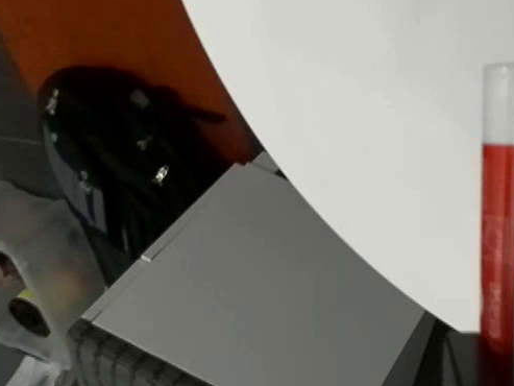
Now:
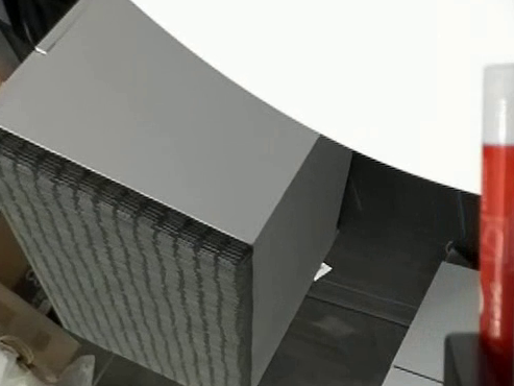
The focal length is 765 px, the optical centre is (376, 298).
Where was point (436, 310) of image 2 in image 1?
out of view
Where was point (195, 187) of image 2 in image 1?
out of view
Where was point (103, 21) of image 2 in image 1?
[204, 233]
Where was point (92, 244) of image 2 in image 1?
out of view
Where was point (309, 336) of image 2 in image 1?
out of view
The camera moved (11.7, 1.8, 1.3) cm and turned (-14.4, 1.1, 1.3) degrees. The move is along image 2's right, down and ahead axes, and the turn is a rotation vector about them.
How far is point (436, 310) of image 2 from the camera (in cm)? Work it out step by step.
Match in image 1: out of view, so can't triangulate
Depth by eye ≈ 175.1 cm
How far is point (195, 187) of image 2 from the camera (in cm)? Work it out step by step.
Match in image 1: out of view, so can't triangulate
Depth by eye ≈ 116.7 cm
